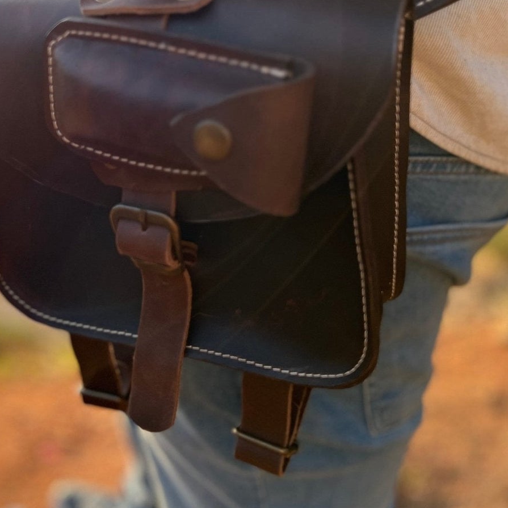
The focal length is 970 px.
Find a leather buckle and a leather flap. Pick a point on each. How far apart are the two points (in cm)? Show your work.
Leather buckle: at (143, 222), depth ≈ 47.6 cm
Leather flap: at (232, 24), depth ≈ 43.9 cm
Difference in the image plane ≈ 10.2 cm
Depth difference = 47.6 - 43.9 = 3.7 cm
Total distance = √(difference in the image plane² + depth difference²) = √(10.2² + 3.7²) = 10.9 cm
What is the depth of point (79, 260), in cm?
53.1
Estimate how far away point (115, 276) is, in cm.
52.2
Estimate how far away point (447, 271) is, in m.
0.523
